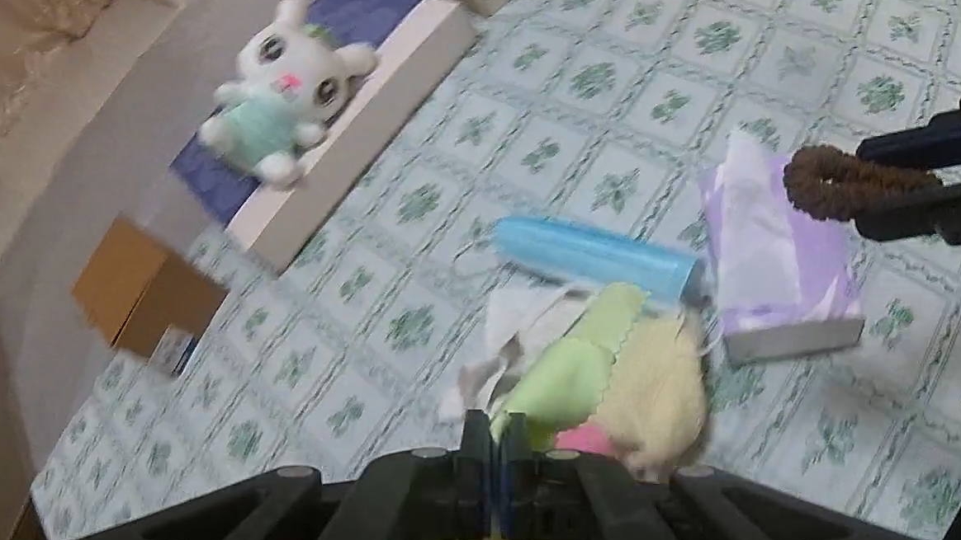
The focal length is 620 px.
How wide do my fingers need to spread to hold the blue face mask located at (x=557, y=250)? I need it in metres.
roughly 0.039m

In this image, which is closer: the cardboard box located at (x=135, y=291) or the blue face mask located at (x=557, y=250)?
the blue face mask

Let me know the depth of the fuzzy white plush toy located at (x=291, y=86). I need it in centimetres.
roughly 56.9cm

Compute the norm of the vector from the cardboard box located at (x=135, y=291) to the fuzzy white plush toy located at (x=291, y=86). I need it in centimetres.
roughly 27.4cm

